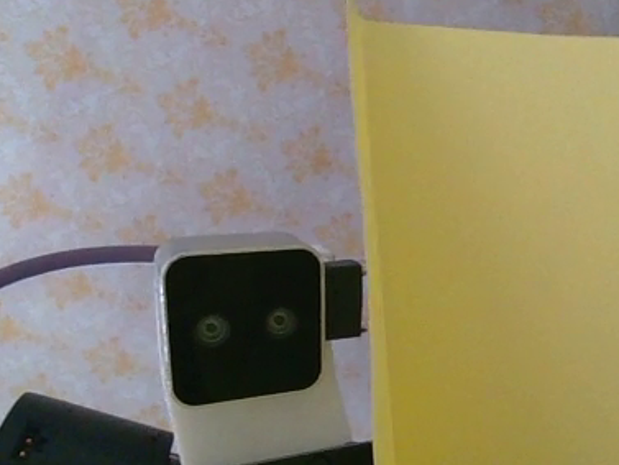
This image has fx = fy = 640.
Where along the depth axis is the surface at (442,15), counting from the camera? In cm, please. Round it. Answer in a sentence.
The depth of the surface at (442,15) is 61 cm.
nearer the camera? the surface at (119,45) or the surface at (302,309)
Answer in a sentence.
Of the surface at (119,45) and the surface at (302,309), the one in front from the camera's view is the surface at (302,309).
Which is nearer to us in this shot, the surface at (278,459) or the surface at (146,321)? Answer in a sentence.
Depth-wise, of the surface at (278,459) and the surface at (146,321), the nearer is the surface at (278,459).
